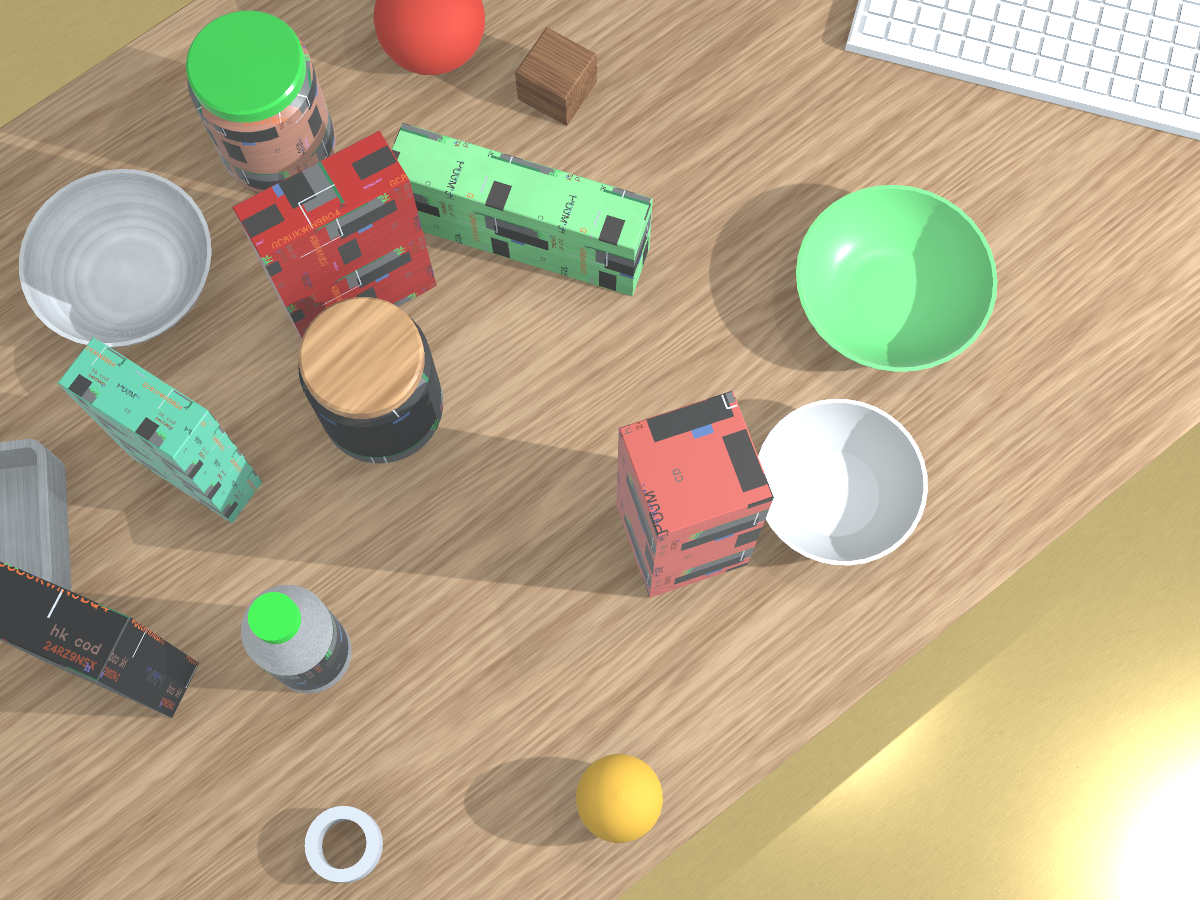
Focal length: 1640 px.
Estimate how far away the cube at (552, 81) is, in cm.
120.8
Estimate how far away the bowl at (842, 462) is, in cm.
114.6
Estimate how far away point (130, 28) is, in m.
2.120
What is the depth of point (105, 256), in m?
1.201
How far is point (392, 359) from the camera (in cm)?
106.3
